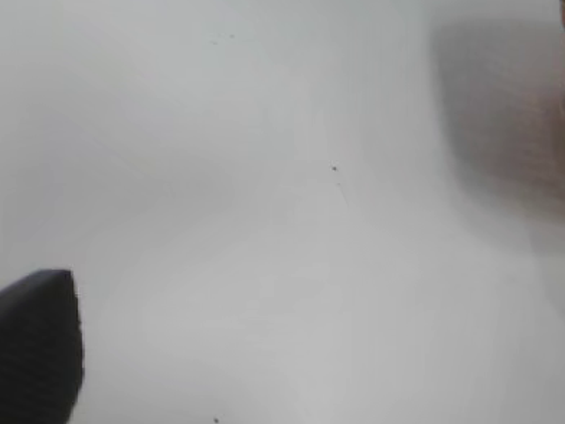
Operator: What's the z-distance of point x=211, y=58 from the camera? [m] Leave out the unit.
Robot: 0.529
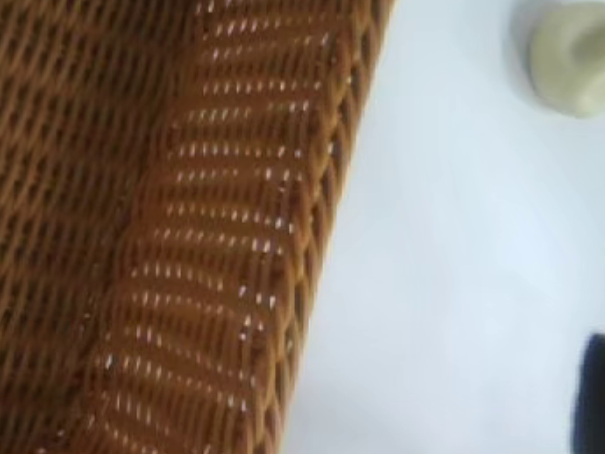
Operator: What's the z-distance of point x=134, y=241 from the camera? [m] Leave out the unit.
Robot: 0.331
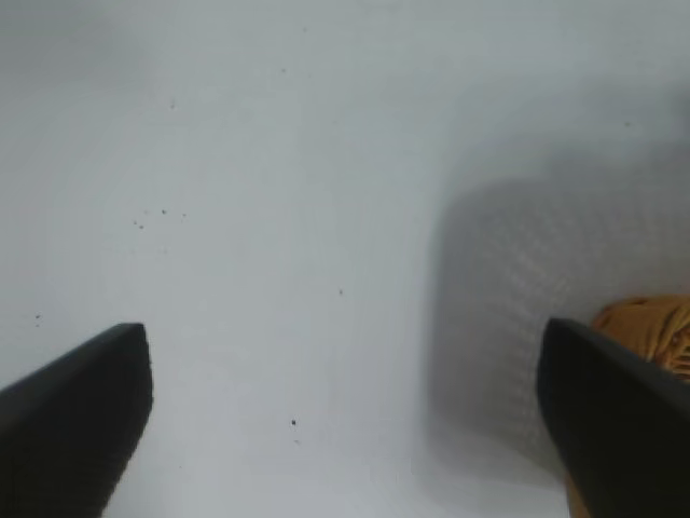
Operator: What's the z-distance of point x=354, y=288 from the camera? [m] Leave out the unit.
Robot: 0.307
